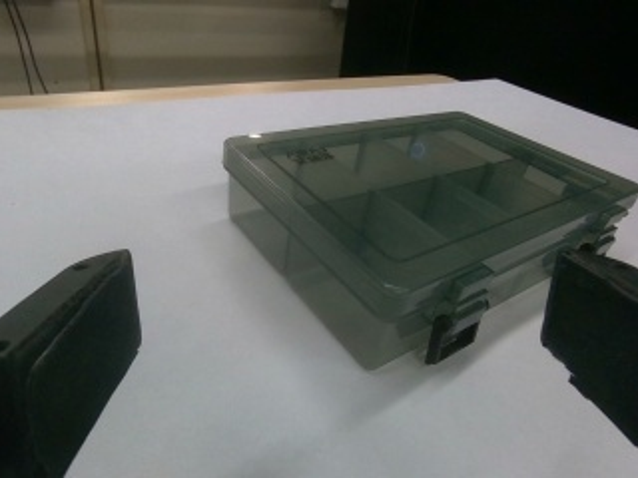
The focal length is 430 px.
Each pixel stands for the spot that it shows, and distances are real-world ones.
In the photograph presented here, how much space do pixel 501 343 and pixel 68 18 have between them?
4.799 feet

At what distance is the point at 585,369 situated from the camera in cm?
8.2

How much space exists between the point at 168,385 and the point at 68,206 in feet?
0.45

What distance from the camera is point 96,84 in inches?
53.09

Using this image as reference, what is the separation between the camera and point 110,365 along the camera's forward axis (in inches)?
2.91

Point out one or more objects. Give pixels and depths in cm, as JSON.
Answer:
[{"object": "lid", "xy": [431, 196], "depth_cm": 24.3}]

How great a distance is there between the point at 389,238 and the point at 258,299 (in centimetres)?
6.6

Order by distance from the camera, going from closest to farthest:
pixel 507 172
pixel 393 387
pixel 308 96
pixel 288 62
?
pixel 393 387, pixel 507 172, pixel 308 96, pixel 288 62

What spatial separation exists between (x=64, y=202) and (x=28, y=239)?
37mm

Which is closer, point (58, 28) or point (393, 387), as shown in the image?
point (393, 387)

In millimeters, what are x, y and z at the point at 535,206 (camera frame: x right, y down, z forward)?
(120, -18, 248)

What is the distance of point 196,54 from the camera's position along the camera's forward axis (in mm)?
1488

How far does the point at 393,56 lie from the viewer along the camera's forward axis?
1.40 meters

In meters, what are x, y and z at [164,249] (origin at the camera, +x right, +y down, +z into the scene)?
(-0.079, 0.006, 0.216)

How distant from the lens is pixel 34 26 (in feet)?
3.83

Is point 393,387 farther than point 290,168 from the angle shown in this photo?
No

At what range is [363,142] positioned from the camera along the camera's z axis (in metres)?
0.28

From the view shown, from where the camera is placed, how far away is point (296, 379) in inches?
6.54
